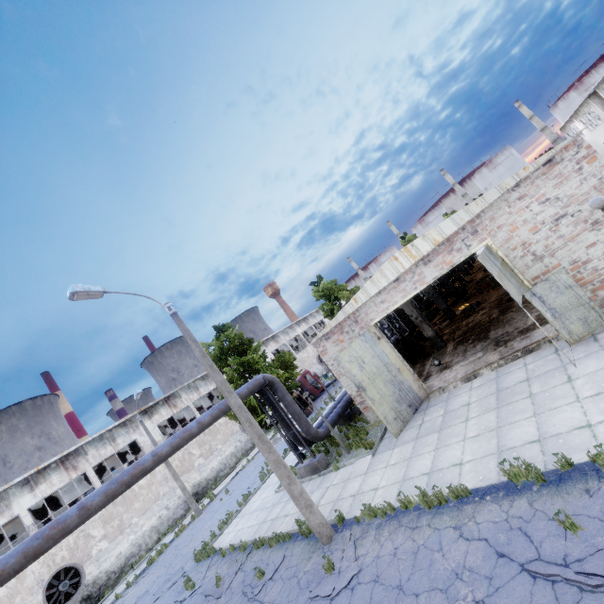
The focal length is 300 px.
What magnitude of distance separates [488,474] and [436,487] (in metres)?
1.22

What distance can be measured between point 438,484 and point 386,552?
2.11 m

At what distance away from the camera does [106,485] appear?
9023mm

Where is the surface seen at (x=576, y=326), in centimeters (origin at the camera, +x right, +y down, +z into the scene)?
(816, 72, 899)

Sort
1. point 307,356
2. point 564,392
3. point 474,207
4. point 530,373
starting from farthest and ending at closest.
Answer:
point 307,356 > point 474,207 > point 530,373 > point 564,392

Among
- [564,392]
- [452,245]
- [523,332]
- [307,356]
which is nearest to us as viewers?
[564,392]

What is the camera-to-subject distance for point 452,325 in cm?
2130

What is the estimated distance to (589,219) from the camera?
362 inches

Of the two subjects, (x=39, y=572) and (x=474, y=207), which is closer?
(x=474, y=207)

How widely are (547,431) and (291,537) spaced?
8.82 metres

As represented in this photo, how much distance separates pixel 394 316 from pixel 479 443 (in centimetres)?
1639

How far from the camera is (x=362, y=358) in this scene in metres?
12.7

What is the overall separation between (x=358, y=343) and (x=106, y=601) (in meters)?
24.2

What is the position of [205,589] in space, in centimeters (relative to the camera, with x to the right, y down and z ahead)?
(-374, 1110, 1166)

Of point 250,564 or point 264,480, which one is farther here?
point 264,480

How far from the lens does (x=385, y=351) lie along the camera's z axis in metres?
13.3

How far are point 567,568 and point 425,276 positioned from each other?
30.1 feet

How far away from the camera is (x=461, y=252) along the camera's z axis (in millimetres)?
11188

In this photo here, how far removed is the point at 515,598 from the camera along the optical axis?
4.54 metres

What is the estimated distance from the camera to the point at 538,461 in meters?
6.45

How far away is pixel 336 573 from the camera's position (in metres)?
7.59

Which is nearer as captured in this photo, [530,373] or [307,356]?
[530,373]

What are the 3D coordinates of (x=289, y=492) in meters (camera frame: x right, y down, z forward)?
(-0.38, 5.75, 9.12)
